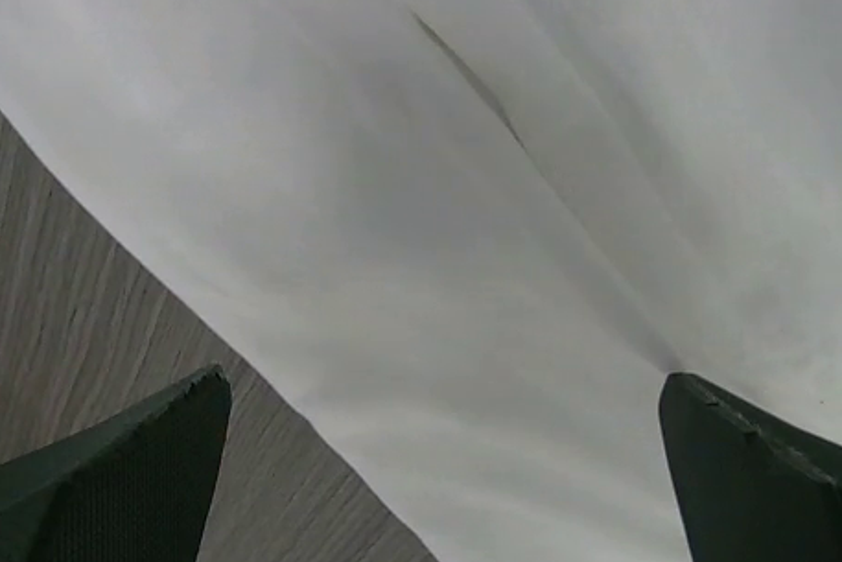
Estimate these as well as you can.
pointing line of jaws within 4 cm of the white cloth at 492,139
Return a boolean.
true
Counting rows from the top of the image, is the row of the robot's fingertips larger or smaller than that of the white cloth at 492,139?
larger
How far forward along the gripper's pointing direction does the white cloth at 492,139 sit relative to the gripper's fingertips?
about 0.052 m
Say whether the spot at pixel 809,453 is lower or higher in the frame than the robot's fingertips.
lower
